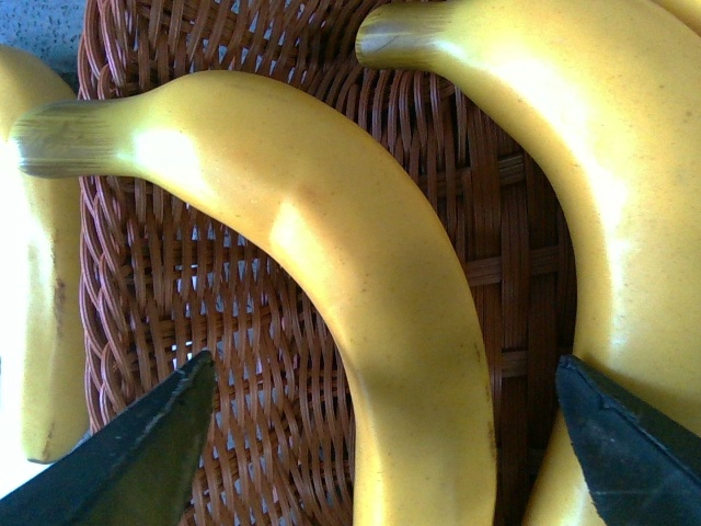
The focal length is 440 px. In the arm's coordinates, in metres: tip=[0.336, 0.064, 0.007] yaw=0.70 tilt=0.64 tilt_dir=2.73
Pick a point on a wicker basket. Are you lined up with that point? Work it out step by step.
Wicker basket: at (176, 285)
Spot straight below the gripper: (384, 365)
Offset right in the image ~ -0.070 m
Offset up in the image ~ 0.017 m
Image right, in the arm's axes = (cos(yaw), sin(yaw)) = (cos(0.70), sin(0.70)) = (0.765, 0.644)
Image up, in the arm's axes = (-sin(yaw), cos(yaw)) = (-0.644, 0.765)
Move = offset right * image right + offset up * image up = -0.070 * (0.765, 0.644) + 0.017 * (-0.644, 0.765) = (-0.064, -0.032) m
Goal = tip + move = (0.336, 0.064) + (-0.064, -0.032) = (0.272, 0.032) m
Distance to move = sqrt((-0.064)**2 + (-0.032)**2) = 0.072 m
Lined up (within 0.02 m)? 0.072 >= 0.02, so no
